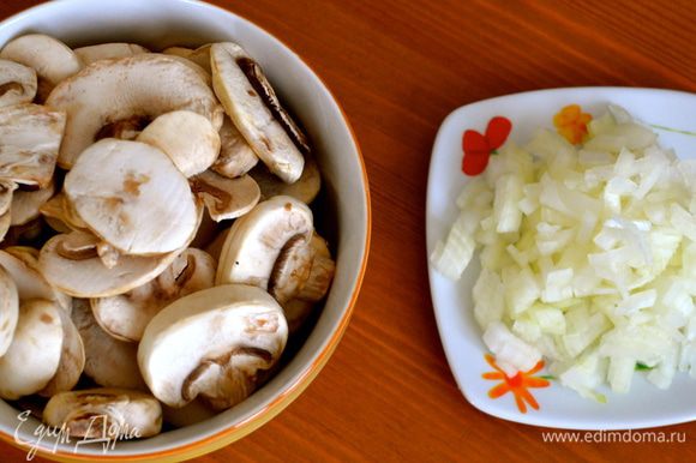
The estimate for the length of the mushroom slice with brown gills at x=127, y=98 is 48 mm.
